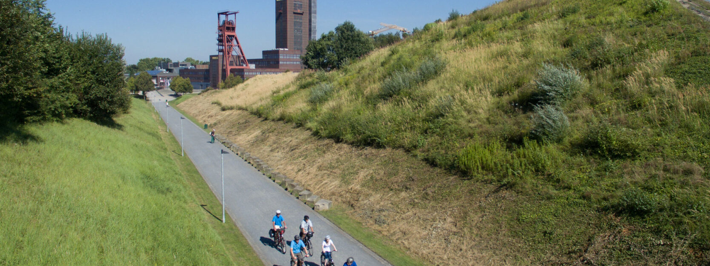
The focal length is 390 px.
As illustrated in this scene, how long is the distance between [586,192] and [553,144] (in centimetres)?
231

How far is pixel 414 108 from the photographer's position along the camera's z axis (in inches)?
750

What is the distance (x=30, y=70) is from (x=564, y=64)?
1996 cm

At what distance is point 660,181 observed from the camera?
922cm

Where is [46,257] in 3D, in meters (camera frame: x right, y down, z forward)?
(-6.31, 2.56, 8.29)

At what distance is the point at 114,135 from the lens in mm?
23620

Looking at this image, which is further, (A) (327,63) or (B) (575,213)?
(A) (327,63)

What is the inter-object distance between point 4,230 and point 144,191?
6111 millimetres

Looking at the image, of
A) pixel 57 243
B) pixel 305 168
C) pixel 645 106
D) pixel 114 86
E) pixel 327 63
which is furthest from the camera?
pixel 327 63

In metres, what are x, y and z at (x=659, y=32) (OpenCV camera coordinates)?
(12.45, -4.10, 15.77)

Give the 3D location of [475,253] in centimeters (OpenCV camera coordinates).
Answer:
(323, 323, 1051)

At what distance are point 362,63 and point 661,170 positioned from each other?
2607cm

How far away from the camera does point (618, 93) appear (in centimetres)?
1298

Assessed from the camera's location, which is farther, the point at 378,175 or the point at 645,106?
the point at 378,175

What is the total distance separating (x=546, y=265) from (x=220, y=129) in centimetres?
3554

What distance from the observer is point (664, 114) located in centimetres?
1122

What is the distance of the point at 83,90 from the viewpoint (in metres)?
25.6

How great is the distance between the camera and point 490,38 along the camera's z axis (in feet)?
77.7

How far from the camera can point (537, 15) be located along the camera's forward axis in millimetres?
24458

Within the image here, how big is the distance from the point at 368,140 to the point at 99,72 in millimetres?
19917

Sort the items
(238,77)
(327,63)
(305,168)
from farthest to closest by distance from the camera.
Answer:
(238,77), (327,63), (305,168)

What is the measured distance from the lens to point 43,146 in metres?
15.1

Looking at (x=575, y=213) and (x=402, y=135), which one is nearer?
(x=575, y=213)
